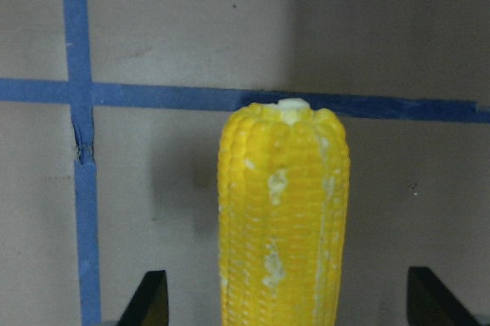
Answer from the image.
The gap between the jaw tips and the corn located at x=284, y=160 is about 0.057 m.
